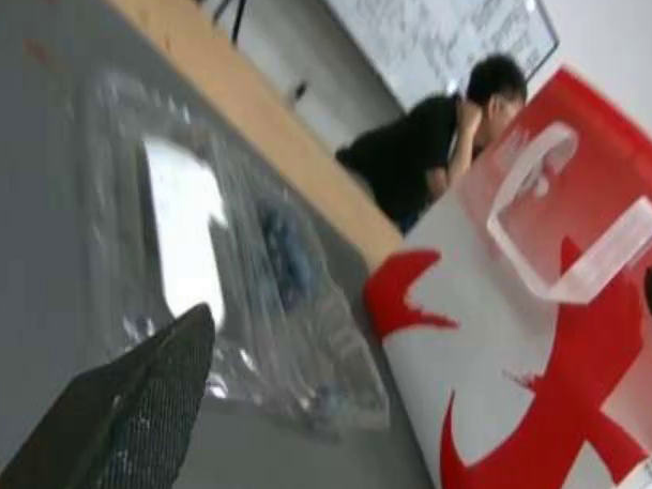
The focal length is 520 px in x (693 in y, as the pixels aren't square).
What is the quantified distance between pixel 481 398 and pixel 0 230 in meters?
0.359

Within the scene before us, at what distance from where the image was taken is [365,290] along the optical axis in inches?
23.84

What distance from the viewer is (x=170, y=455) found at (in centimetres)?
10.0

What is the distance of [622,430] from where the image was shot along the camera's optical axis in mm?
363

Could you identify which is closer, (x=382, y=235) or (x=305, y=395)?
(x=305, y=395)

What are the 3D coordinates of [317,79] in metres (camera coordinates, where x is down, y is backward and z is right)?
(-0.742, -3.170, -0.041)

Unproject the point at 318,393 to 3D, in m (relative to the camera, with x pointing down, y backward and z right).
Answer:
(0.080, -0.374, -0.004)

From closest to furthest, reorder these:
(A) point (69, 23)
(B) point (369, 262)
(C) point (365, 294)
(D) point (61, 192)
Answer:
(D) point (61, 192)
(A) point (69, 23)
(C) point (365, 294)
(B) point (369, 262)

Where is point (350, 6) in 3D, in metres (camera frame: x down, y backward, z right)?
(-0.924, -2.719, 0.135)

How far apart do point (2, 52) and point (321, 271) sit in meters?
0.253

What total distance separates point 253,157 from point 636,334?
39.3 cm

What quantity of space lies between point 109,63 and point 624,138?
0.425m

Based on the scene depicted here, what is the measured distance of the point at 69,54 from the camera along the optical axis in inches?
15.34

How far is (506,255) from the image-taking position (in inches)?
16.80

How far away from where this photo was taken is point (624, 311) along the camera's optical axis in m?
0.383

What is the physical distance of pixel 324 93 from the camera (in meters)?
3.222

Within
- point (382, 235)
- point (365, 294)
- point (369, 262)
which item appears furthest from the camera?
point (382, 235)

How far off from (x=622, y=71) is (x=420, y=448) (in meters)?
3.416

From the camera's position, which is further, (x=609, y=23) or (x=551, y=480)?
(x=609, y=23)

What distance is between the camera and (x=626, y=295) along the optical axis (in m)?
0.385

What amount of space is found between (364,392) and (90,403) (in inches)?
13.16

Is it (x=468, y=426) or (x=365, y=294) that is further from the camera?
(x=365, y=294)

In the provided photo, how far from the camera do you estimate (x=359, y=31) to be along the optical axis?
2.791 meters
